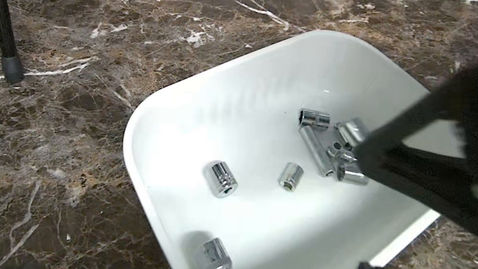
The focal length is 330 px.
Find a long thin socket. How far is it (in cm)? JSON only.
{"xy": [309, 136], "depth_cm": 30.0}
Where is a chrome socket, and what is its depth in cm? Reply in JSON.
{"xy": [292, 172], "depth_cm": 27.7}
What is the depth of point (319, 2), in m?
0.460
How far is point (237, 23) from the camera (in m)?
0.412
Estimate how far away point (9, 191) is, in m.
0.255
